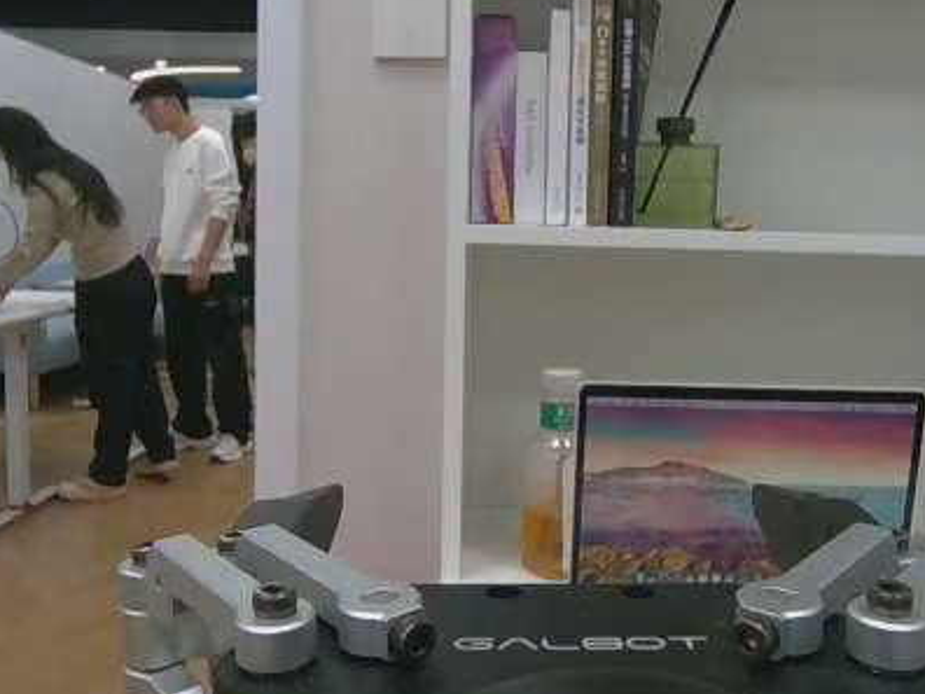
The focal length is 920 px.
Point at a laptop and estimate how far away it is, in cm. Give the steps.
Position in the image: (711, 484)
Endpoints: (575, 482), (913, 491)
Apparent size = √((913 − 575)² + (491 − 482)²) = 338 px
True size ≈ 29.7 cm
Depth = focal length × true size / apparent size = 920 × 29.7 / 338 = 80.8 cm
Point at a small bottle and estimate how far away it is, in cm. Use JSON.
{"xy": [550, 461], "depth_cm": 88.8}
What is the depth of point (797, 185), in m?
1.09
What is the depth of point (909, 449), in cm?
79.2
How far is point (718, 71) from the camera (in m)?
1.08
